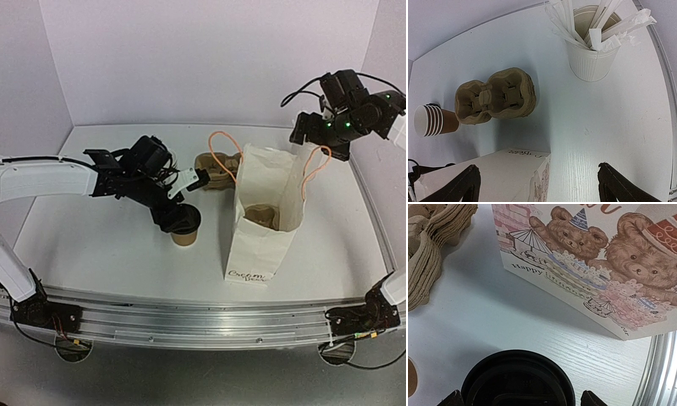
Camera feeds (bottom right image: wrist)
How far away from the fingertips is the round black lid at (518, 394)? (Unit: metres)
0.006 metres.
